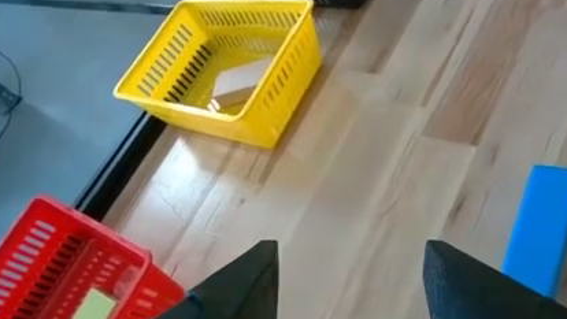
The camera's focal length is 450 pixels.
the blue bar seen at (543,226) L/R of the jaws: right
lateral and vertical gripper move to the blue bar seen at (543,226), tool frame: 101 mm right, then 38 mm down
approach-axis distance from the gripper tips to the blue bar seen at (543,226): 102 mm
